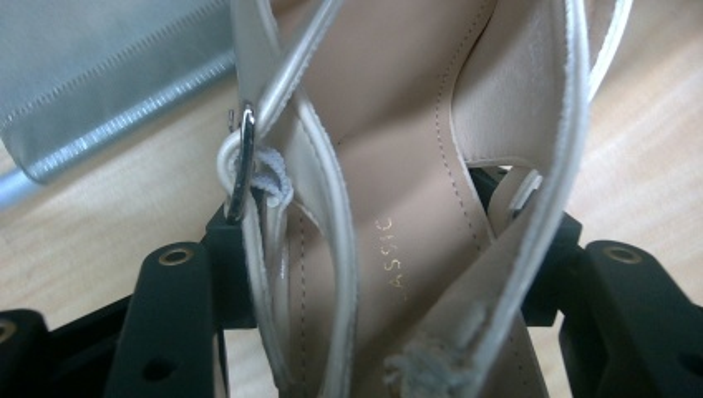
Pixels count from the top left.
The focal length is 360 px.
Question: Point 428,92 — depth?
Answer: 10.8 centimeters from the camera.

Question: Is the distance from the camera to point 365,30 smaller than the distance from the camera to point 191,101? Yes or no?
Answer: yes

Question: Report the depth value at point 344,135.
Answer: Point 344,135 sits about 11.0 centimeters away.

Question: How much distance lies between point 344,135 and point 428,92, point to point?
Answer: About 2.8 centimeters apart.

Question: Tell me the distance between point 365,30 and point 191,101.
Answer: 8.7 centimeters or so.

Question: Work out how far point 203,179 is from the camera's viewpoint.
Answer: Approximately 15.1 centimeters.

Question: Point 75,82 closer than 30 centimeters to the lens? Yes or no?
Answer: yes

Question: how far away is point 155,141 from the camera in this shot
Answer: It's about 14.9 centimeters away.

